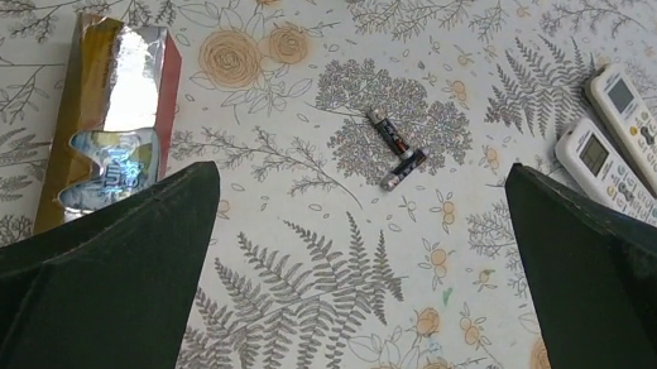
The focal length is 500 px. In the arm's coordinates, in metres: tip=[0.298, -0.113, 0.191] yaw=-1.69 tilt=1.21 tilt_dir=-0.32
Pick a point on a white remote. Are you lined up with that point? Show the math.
White remote: at (612, 95)
Spot straight below the gripper: (231, 217)
Error right in the picture ~ 0.322 m
Error up in the picture ~ 0.120 m
Picture right, in the arm's axes = (cos(yaw), sin(yaw)) = (cos(-1.69), sin(-1.69)) = (-0.119, -0.993)
Picture up, in the arm's axes = (-sin(yaw), cos(yaw)) = (0.993, -0.119)
Move = error right * picture right + error up * picture up = 0.322 * (-0.119, -0.993) + 0.120 * (0.993, -0.119) = (0.081, -0.334) m
Target = tip + move = (0.298, -0.113) + (0.081, -0.334) = (0.379, -0.447) m
Distance to move = sqrt(0.081**2 + (-0.334)**2) = 0.344 m
Lined up (within 0.02 m)? 0.344 >= 0.02, so no
